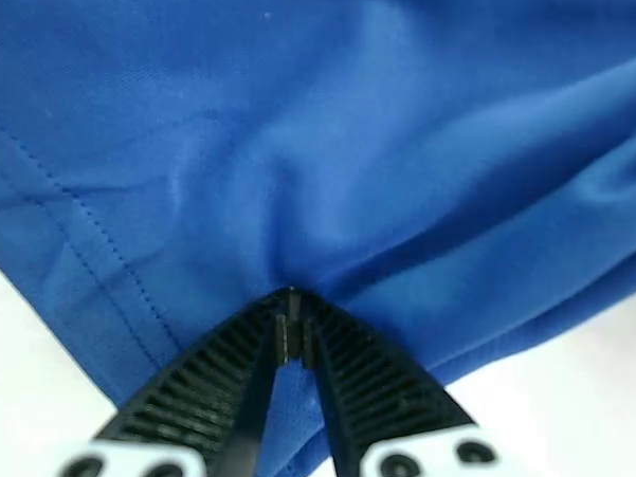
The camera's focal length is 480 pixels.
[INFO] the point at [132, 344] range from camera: 4.9 inches.
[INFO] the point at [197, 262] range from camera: 4.9 inches.
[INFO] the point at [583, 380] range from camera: 5.2 inches.
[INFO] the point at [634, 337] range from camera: 5.0 inches.
